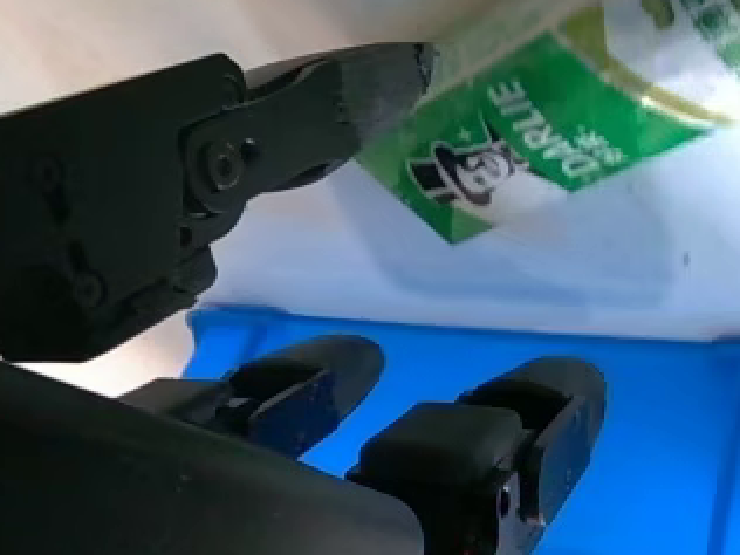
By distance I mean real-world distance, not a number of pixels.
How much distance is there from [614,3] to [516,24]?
0.023 meters

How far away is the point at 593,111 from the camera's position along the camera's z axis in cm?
17.0

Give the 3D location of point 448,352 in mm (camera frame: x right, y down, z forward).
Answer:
(25, 24, 291)

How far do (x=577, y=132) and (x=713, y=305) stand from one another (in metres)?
0.103

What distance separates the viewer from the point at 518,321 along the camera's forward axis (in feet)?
0.942

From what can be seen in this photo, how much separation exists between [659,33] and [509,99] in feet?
0.107

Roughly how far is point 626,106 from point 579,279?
10.0cm

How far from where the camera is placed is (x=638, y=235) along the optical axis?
0.237m

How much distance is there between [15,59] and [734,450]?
0.228 meters

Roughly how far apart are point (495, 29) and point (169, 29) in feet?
0.300

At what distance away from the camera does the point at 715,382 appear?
0.259 metres

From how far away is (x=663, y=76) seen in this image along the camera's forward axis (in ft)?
0.516

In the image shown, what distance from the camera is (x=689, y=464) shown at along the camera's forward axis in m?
0.249

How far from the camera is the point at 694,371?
263 mm

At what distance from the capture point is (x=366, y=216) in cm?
26.3

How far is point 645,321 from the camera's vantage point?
26.9cm

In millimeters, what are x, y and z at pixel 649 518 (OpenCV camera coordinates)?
(74, 64, 244)

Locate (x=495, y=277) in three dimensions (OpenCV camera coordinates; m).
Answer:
(0.037, 0.000, 0.270)
